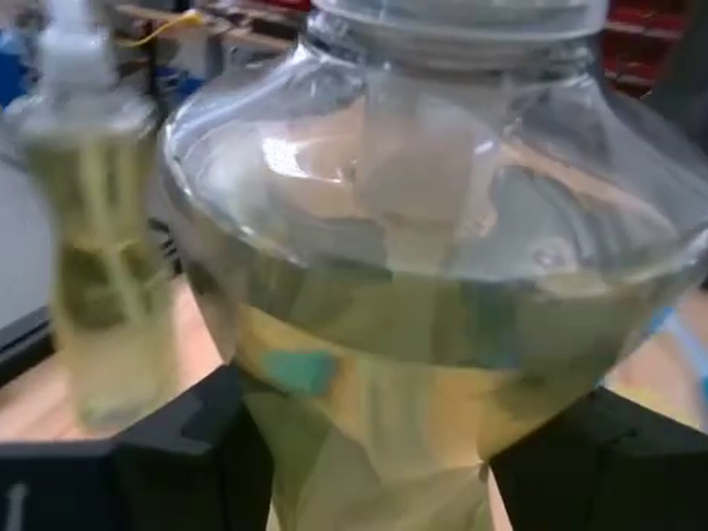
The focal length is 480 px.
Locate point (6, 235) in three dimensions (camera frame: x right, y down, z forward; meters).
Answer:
(-1.448, -0.126, 1.922)

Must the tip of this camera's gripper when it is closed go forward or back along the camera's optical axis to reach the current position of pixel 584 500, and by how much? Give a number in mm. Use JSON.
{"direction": "back", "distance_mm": 46}

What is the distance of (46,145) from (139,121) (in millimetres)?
42

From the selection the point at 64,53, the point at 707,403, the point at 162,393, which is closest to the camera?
the point at 64,53

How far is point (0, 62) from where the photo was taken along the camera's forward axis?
2888mm

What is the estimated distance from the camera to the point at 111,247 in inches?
9.51

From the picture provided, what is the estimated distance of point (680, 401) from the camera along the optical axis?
1.305ft

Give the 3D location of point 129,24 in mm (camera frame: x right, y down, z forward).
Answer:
(-1140, -1221, 2368)

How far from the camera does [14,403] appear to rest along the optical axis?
12.03 inches

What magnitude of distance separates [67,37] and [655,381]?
0.48 metres

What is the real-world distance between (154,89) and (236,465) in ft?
10.10

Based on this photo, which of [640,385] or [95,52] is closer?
[95,52]

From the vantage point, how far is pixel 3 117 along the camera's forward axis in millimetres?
3010

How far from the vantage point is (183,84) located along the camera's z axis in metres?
3.19

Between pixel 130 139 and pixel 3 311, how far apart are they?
1720mm

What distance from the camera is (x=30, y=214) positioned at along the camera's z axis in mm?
2080

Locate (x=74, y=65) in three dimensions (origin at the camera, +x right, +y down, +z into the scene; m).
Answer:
(-0.121, -0.086, 0.201)

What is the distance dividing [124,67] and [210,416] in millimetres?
2992

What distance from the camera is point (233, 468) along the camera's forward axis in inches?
2.53

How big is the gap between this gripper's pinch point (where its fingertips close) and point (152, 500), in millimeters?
72

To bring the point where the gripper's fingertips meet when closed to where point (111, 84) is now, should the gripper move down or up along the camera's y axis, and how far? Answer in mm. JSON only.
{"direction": "up", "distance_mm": 104}

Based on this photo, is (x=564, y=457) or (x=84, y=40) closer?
(x=564, y=457)

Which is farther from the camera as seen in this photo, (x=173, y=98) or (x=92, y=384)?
(x=173, y=98)

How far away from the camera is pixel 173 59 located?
2.94m

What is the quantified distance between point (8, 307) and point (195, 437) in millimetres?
1903

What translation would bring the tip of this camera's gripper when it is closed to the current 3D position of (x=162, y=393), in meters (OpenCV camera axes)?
(-0.130, 0.063, 0.194)

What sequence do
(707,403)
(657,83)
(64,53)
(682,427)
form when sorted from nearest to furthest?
(682,427), (64,53), (707,403), (657,83)
